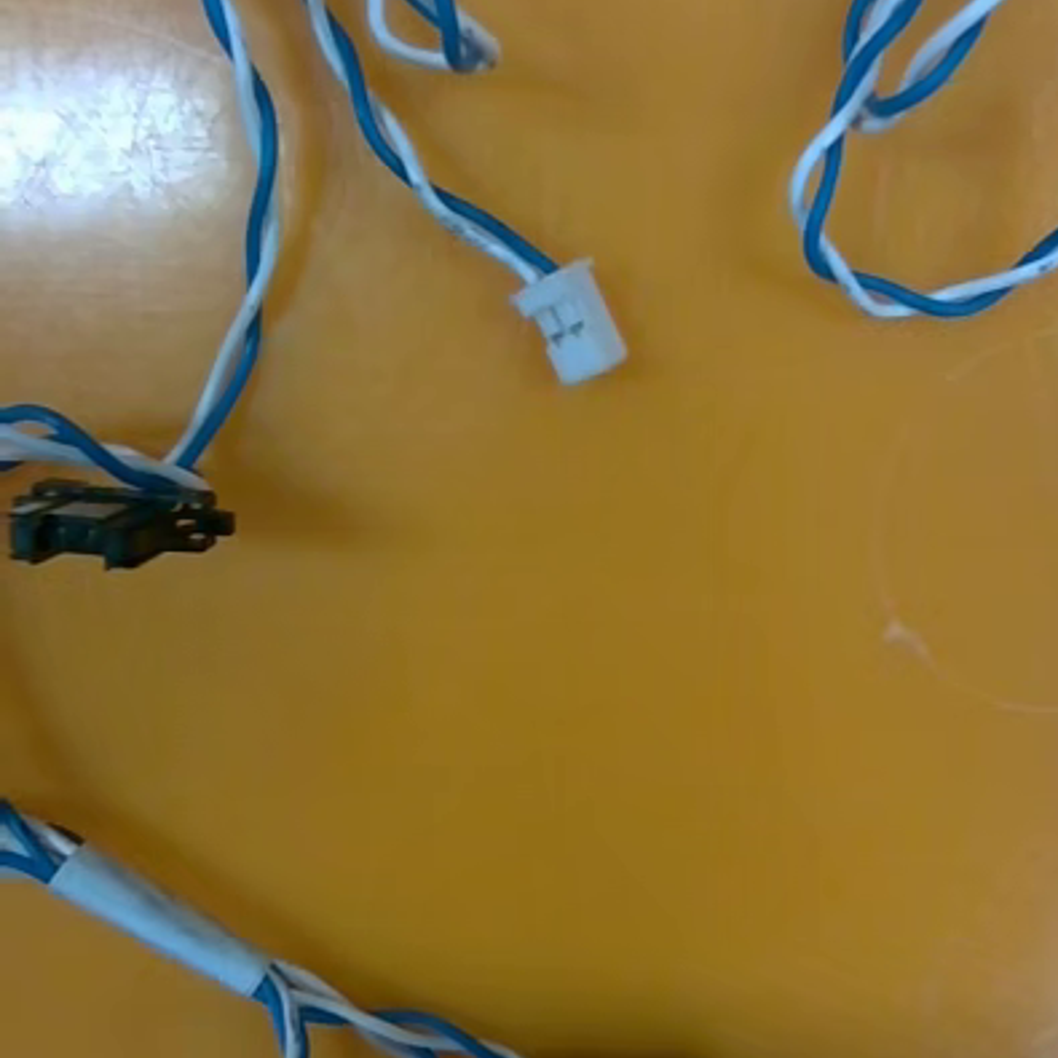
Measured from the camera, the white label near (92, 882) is 3.8 inches away.
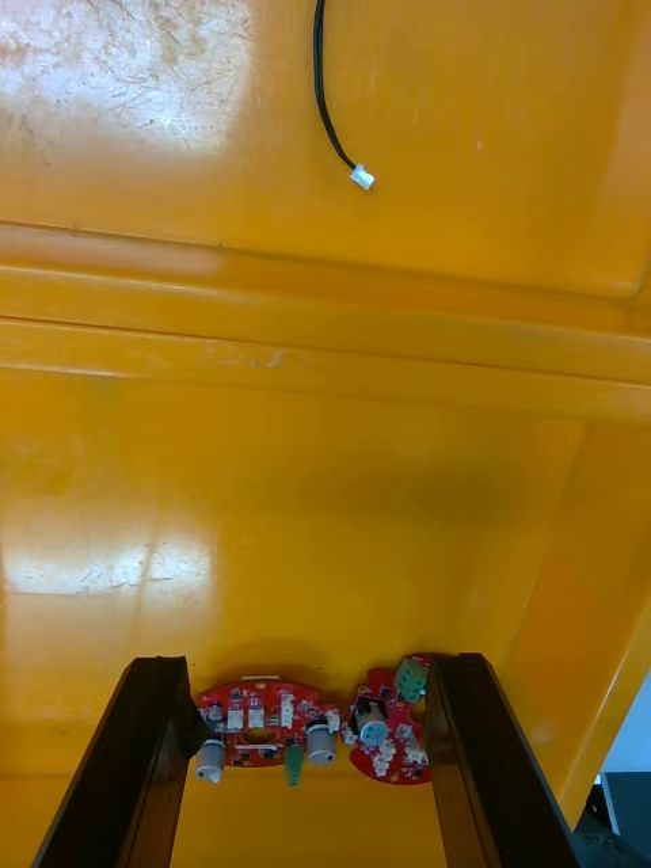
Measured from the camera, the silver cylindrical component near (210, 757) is 11.2 inches away.
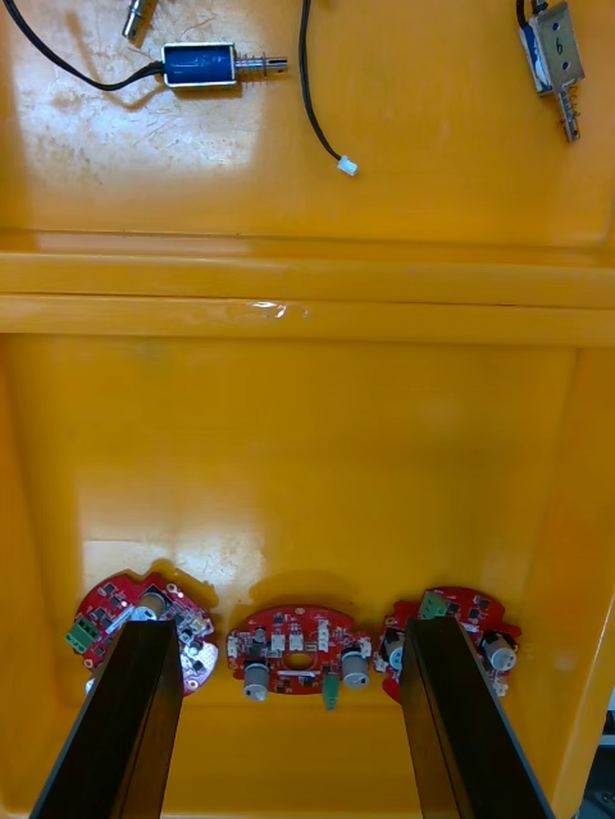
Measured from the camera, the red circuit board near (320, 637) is 11.7 inches away.
